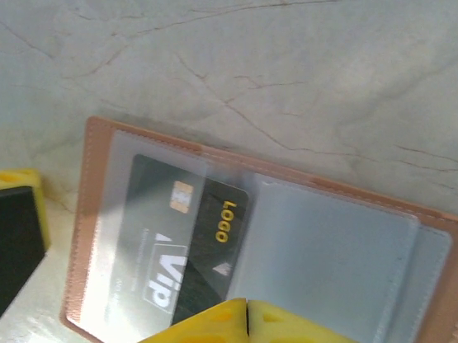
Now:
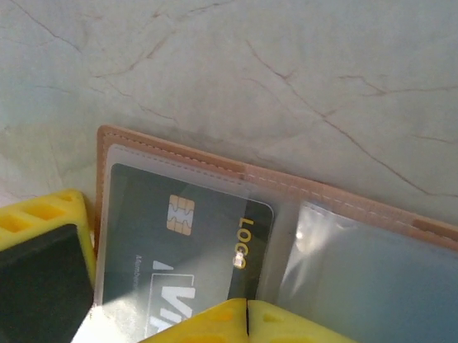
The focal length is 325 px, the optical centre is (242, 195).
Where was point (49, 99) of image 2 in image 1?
[24, 96]
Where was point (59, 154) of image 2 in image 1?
[30, 140]
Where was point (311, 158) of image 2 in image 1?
[219, 131]
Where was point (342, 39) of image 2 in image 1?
[236, 53]
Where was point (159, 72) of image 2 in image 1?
[115, 74]
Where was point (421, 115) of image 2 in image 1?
[282, 99]
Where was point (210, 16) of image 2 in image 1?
[152, 36]
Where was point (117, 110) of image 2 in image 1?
[82, 103]
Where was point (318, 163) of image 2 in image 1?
[223, 134]
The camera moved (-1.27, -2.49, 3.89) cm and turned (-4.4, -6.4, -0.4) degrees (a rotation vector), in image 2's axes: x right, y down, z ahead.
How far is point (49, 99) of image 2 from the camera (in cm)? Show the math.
Same point in image 1: (24, 96)
Lens distortion: small
Corrected for the turn = (24, 96) rotated by (4.4, 6.4, 0.4) degrees = (69, 74)
Disparity in y = 74 - 99 = -25 px
Pixels from centre = 74 - 195 = -121 px
Depth = (focal length · move down - pixels from centre · move ahead) / disparity = (325 · (-2.49) - (-121) · 3.89) / (-25) = (-809.25 - (-470.69)) / (-25) = -338.56 / (-25) = 13.5 cm
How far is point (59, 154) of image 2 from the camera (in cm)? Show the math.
Same point in image 1: (30, 140)
Lens distortion: small
Corrected for the turn = (30, 140) rotated by (4.4, 6.4, 0.4) degrees = (76, 117)
Disparity in y = 117 - 154 = -37 px
Pixels from centre = 117 - 195 = -78 px
Depth = (focal length · move down - pixels from centre · move ahead) / disparity = (325 · (-2.49) - (-78) · 3.89) / (-37) = (-809.25 - (-303.42)) / (-37) = -505.83 / (-37) = 13.7 cm
